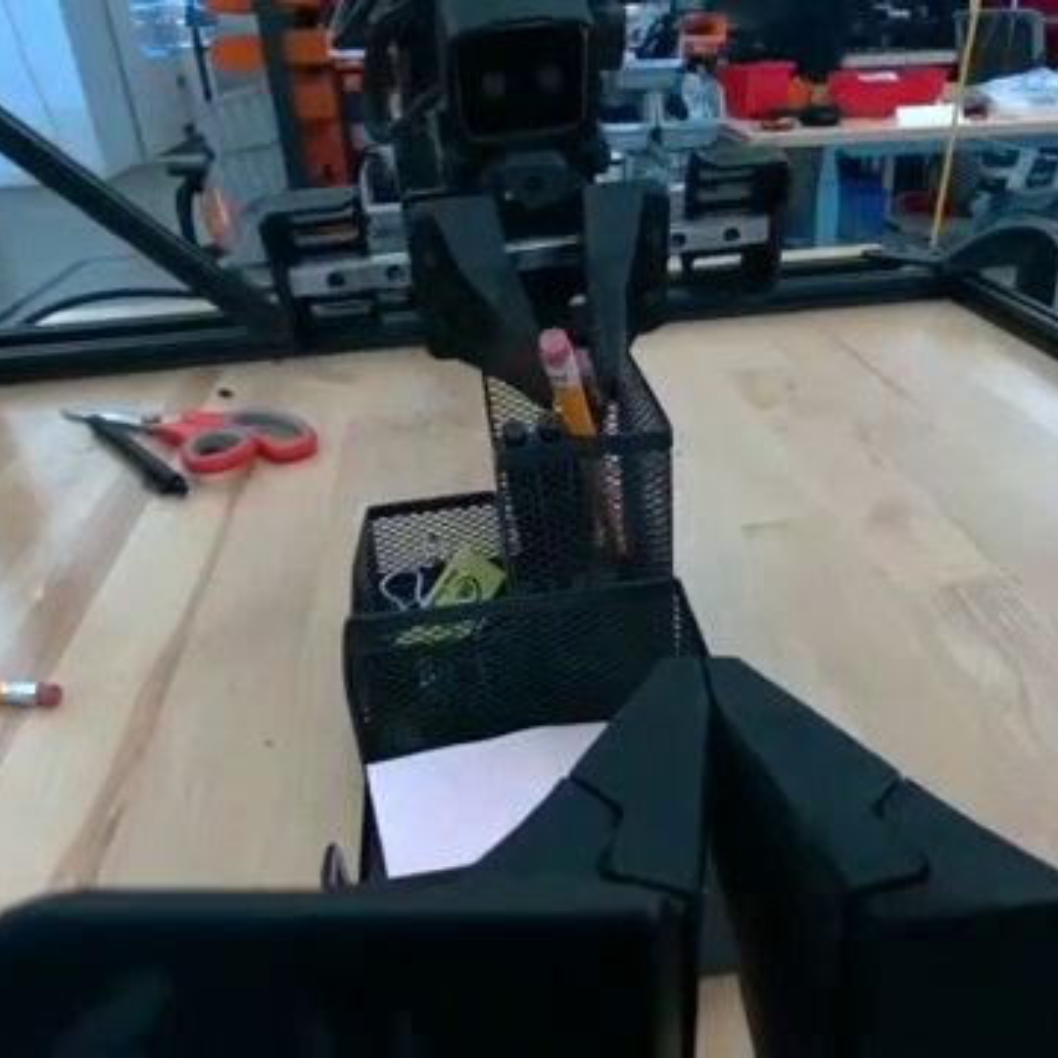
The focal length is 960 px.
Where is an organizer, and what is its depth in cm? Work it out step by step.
Pixel: (583, 489)
Opposite edges: (497, 485), (672, 467)
Apparent size = √((672 - 497)² + (485 - 467)²) = 176 px
Physical size ≈ 5.1 cm
Distance = focal length · physical size / apparent size = 960 · 5.1 / 176 = 27.8 cm
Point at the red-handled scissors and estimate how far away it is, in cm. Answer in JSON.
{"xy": [224, 439], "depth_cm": 51.5}
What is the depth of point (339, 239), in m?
0.321
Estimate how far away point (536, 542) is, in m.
0.283
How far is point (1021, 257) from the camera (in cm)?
71.0
